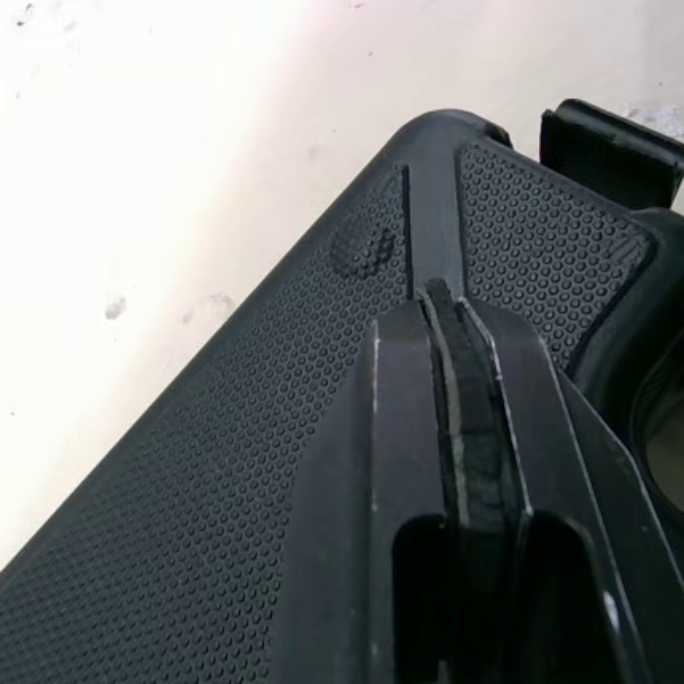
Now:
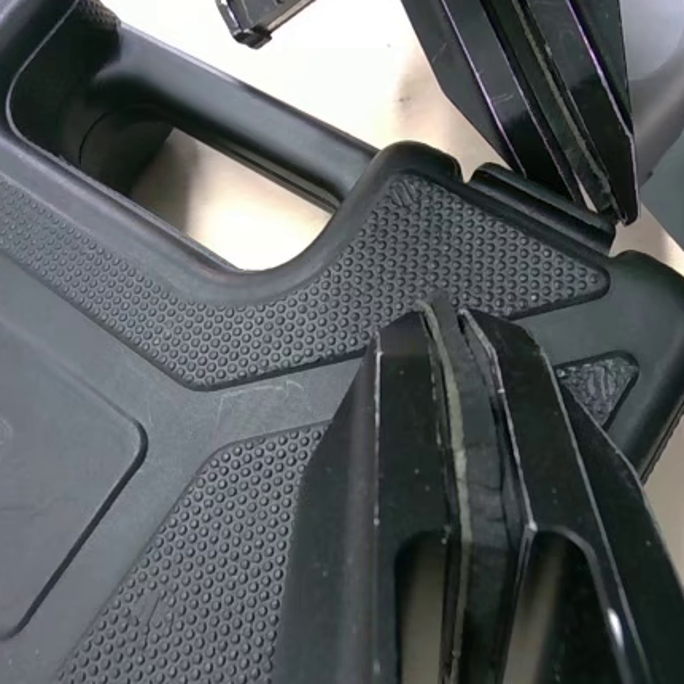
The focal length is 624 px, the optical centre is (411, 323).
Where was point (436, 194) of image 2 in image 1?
moved
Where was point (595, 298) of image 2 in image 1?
moved
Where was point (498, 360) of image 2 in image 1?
on the gripper
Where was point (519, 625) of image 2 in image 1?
on the gripper
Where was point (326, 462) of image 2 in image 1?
on the gripper
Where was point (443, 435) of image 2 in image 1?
on the gripper
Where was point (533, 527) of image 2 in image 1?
on the gripper
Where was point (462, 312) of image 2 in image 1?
on the gripper
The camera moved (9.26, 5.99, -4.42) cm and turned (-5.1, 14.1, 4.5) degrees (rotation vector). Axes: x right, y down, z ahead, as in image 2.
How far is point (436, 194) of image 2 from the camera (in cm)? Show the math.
In image 1: it moved, so can't triangulate
Depth by eye ≈ 11.6 cm
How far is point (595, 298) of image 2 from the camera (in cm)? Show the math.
In image 1: it moved, so can't triangulate
Depth by eye ≈ 10.5 cm
